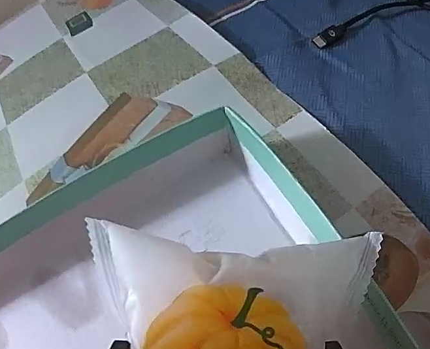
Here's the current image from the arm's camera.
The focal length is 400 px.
**Question:** Would you say point [101, 38] or the pumpkin bread packet at [227, 346] is farther from the camera?
1) point [101, 38]
2) the pumpkin bread packet at [227, 346]
**Answer:** 1)

**Question:** ok so point [371, 342] and point [309, 148], which one is further away from the camera in this shot
1) point [309, 148]
2) point [371, 342]
**Answer:** 1)

**Question:** Find the distance between point [101, 38] and the pumpkin bread packet at [227, 346].
1) 9.9 in
2) 14.1 in
**Answer:** 1)

**Question:** Which of point [415, 317] and point [201, 208] is at the greater distance from the camera?
1) point [415, 317]
2) point [201, 208]
**Answer:** 2)

**Question:** Is point [25, 275] less than 3.2 in from the camera?
1) Yes
2) No
**Answer:** 2)

